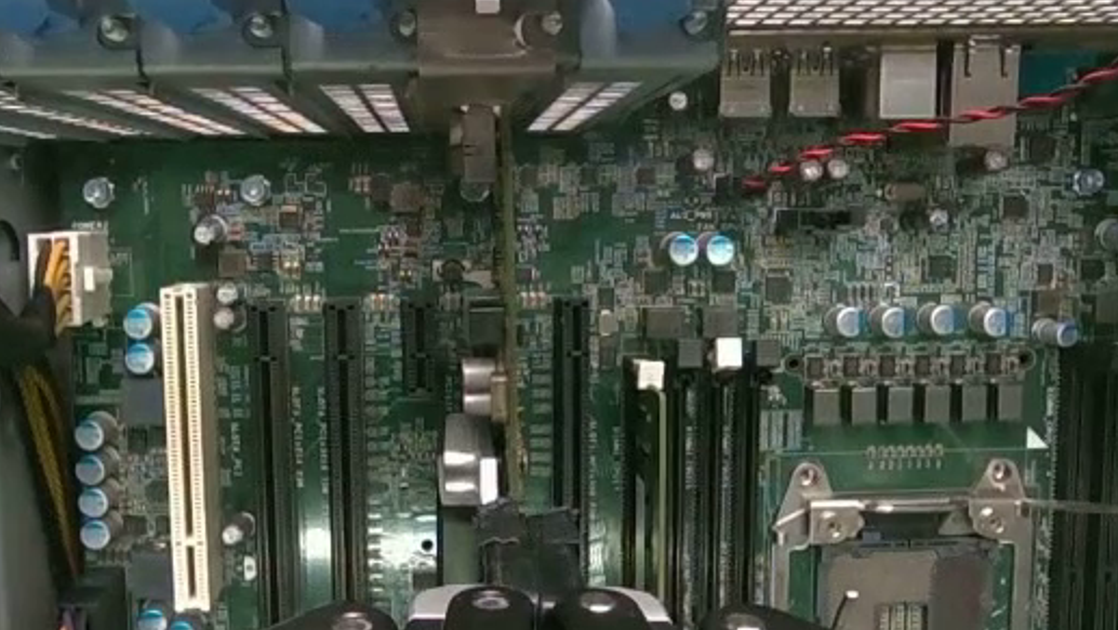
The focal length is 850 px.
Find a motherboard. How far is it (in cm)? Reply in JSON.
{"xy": [777, 395], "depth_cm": 23.6}
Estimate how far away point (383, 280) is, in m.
0.231
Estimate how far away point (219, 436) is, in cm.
23.2
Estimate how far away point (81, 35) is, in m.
0.117
